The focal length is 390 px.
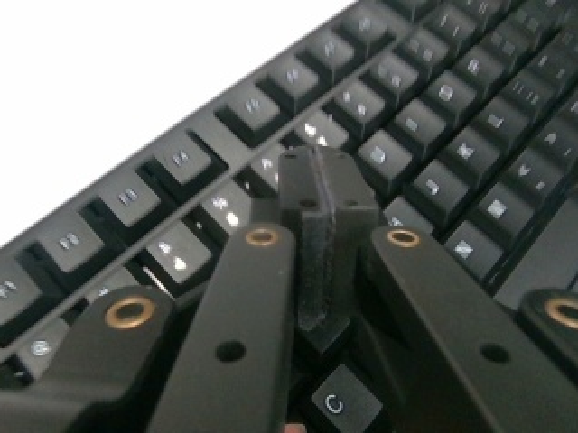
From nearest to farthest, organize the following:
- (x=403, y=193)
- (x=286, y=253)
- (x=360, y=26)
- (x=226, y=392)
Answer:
1. (x=226, y=392)
2. (x=286, y=253)
3. (x=403, y=193)
4. (x=360, y=26)

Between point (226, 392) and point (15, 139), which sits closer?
point (226, 392)

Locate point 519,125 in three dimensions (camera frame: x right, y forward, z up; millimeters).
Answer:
(78, 133, 31)

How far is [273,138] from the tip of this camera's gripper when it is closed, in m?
0.029

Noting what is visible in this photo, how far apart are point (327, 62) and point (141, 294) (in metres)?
0.103

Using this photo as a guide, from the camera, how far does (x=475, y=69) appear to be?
14.1 centimetres

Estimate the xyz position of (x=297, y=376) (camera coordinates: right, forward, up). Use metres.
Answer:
(0.002, 0.096, -0.039)

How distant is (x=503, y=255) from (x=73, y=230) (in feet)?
0.402

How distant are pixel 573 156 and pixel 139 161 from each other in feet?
0.458

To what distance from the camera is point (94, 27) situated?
162 mm

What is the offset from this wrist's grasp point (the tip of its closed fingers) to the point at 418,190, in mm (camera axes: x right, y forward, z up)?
(36, 12, 3)

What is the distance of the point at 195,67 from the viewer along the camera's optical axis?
0.158 m

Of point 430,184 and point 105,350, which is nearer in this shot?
point 105,350

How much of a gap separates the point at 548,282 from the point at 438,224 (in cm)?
3.5

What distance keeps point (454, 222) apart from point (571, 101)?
0.069m

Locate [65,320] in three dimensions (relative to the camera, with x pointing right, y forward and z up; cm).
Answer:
(-5.6, 9.6, -2.6)

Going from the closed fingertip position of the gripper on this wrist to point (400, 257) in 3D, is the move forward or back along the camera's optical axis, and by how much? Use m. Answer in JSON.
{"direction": "back", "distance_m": 0.034}

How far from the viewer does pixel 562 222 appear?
12.1cm

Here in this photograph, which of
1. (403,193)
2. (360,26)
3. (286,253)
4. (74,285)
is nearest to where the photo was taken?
(286,253)

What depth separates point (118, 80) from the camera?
0.498ft

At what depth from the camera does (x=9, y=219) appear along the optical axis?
124 mm

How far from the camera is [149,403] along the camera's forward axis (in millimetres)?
55

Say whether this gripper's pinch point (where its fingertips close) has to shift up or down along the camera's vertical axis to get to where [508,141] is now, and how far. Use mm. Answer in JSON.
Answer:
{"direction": "up", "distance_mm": 20}

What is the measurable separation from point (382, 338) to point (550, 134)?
10.4 centimetres

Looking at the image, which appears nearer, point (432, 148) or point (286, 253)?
point (286, 253)

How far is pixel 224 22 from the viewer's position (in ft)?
0.559

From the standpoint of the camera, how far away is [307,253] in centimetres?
8.5
